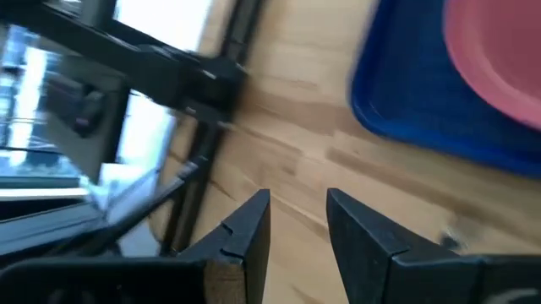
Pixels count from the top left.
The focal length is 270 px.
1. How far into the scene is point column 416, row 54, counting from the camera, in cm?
33.3cm
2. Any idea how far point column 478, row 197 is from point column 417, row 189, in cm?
5.8cm
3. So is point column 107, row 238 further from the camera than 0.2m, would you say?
yes
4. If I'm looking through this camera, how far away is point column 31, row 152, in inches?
103.9in
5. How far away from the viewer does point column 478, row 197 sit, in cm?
28.2cm
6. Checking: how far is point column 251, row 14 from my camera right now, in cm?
50.3cm
